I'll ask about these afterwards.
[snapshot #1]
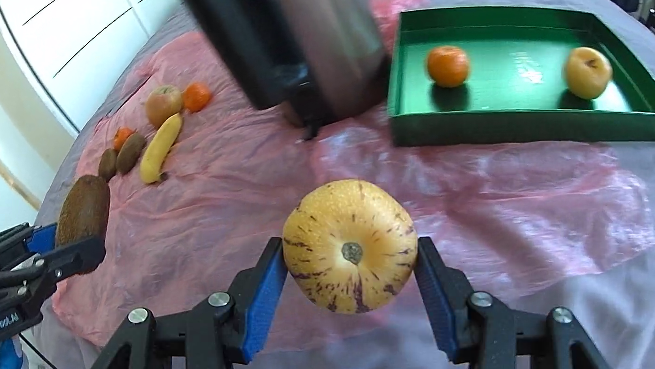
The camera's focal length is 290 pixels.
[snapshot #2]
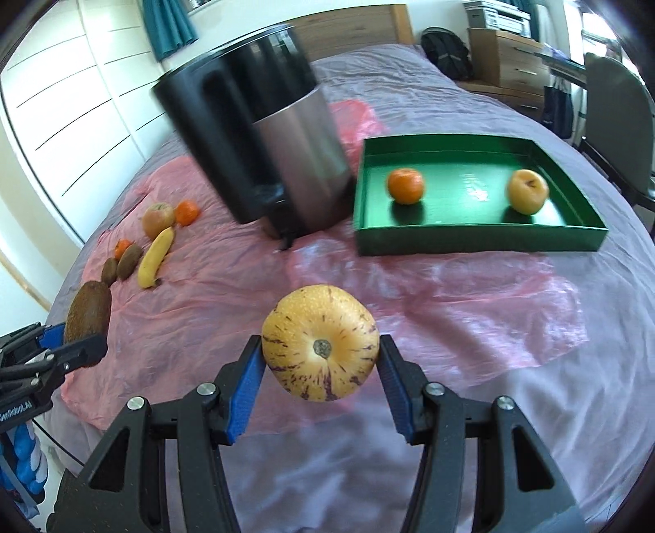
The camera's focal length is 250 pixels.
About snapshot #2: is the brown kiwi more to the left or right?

Left

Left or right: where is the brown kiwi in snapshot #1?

Left

